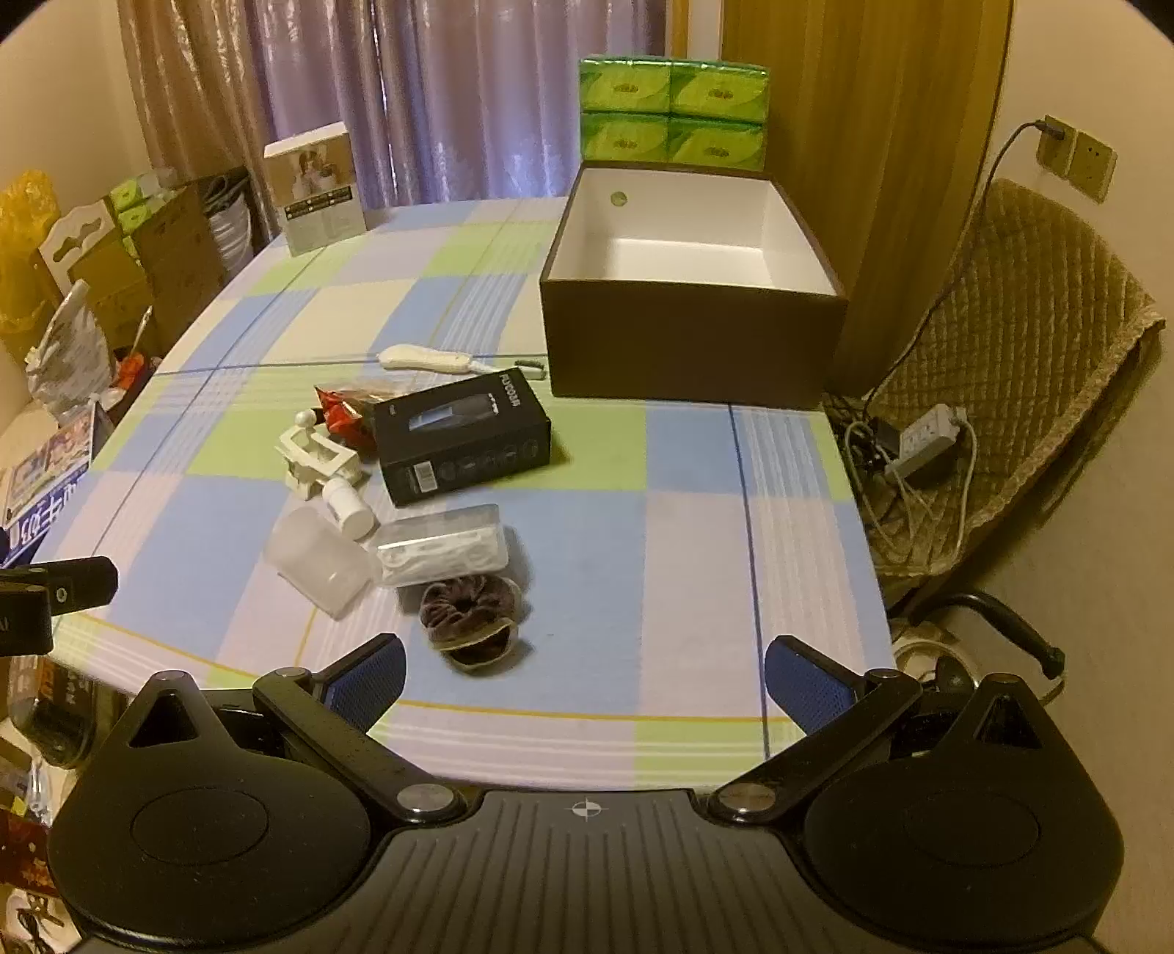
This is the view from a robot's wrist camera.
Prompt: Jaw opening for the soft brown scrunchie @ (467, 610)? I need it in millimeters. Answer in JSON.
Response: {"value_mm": 61}

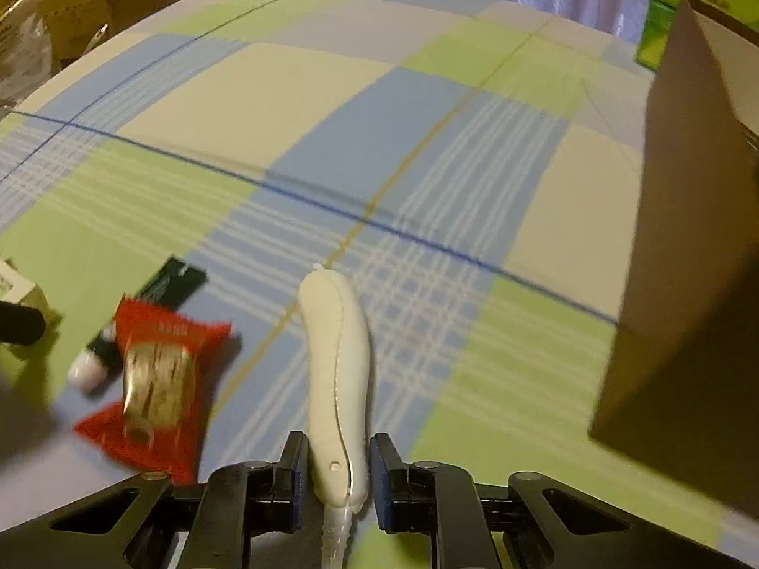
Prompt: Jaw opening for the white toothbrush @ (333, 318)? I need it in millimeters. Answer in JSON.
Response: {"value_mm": 19}

